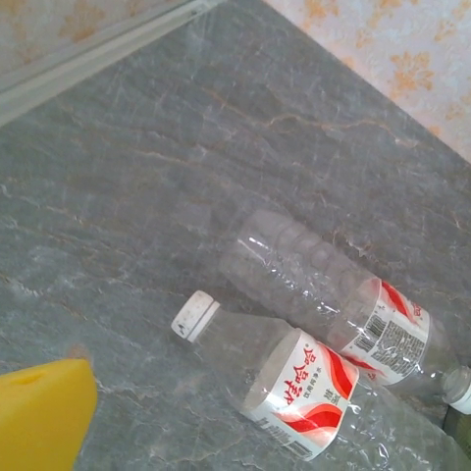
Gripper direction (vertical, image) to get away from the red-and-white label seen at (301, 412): up.
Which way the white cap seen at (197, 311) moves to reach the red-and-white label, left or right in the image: right.
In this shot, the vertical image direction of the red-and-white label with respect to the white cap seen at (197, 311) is down.
